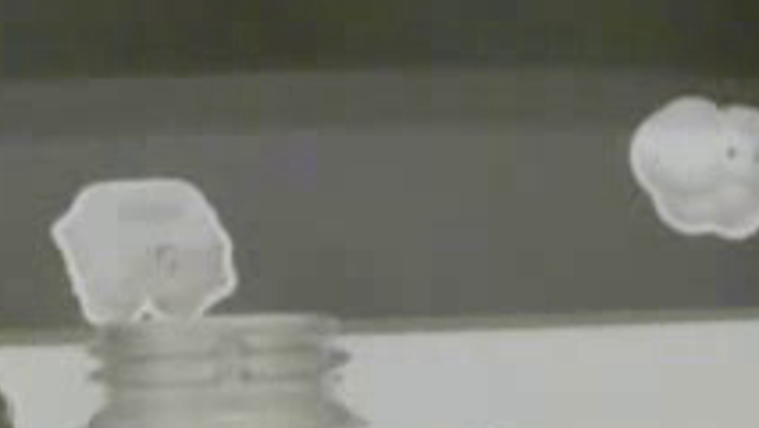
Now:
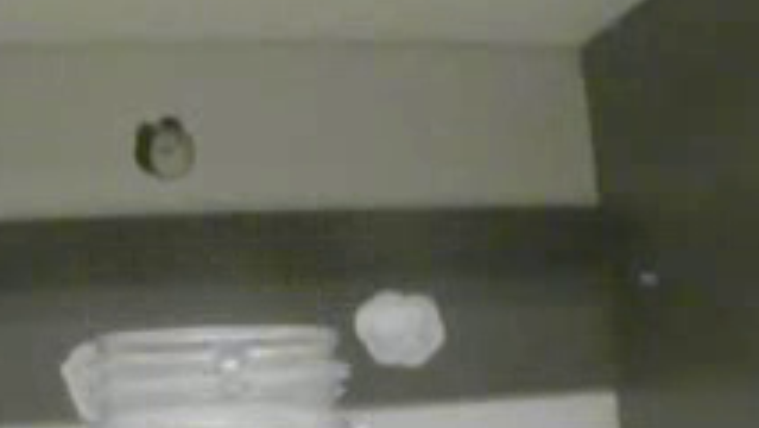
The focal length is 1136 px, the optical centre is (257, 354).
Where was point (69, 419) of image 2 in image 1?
[67, 332]
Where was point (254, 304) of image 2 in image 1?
[415, 120]
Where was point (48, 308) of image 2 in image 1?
[43, 113]
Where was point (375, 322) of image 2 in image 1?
[667, 155]
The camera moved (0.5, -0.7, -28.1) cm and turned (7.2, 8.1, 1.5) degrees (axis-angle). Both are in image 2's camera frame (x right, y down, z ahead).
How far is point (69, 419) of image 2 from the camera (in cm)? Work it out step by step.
Same point in image 1: (67, 332)
Lens distortion: too large to triangulate
Depth ~ 56.2 cm
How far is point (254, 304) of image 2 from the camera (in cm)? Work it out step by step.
Same point in image 1: (415, 120)
Lens distortion: too large to triangulate
Depth ~ 58.4 cm
